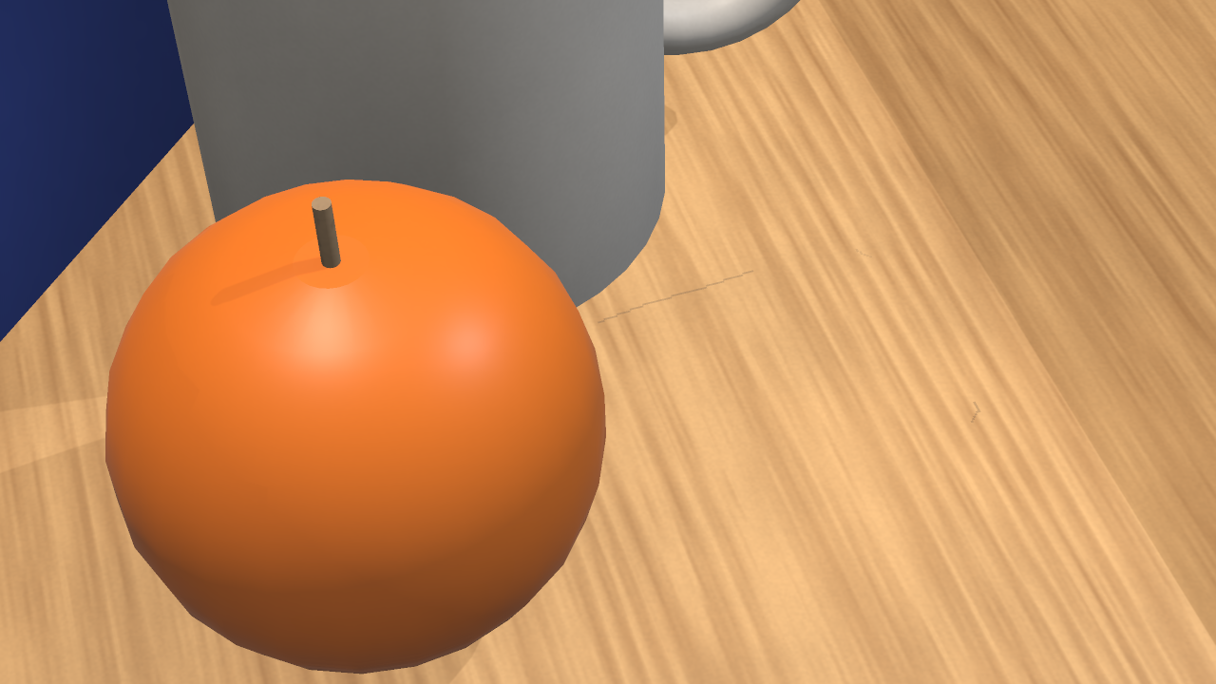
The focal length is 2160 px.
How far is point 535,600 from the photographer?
1.043 ft

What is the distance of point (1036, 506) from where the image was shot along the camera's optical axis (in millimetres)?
328

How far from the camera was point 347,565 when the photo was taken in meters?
0.270

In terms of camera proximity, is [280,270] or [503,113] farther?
[503,113]

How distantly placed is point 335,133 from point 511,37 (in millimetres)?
31

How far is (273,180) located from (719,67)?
0.332 feet

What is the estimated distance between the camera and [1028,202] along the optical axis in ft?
1.226

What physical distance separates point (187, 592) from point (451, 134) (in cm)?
8.1

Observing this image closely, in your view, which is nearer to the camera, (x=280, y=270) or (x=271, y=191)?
(x=280, y=270)

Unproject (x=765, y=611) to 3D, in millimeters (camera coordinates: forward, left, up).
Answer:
(315, -23, -39)

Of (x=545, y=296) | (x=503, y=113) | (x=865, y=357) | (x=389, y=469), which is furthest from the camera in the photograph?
(x=865, y=357)

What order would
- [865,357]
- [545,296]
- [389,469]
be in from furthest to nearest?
[865,357]
[545,296]
[389,469]

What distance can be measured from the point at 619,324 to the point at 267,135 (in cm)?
6.7

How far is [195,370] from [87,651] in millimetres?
63

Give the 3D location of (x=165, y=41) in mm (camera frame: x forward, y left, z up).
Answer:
(377, 77, 53)

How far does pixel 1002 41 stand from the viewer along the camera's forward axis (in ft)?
1.325

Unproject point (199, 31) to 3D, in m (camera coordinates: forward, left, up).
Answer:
(0.325, 0.062, 0.047)

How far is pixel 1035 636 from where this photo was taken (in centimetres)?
31.1

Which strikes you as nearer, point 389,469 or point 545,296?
point 389,469

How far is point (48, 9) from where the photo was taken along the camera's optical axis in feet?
1.124

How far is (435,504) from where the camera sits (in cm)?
27.0

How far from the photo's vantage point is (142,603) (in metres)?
0.319

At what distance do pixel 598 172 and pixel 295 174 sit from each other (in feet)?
0.156
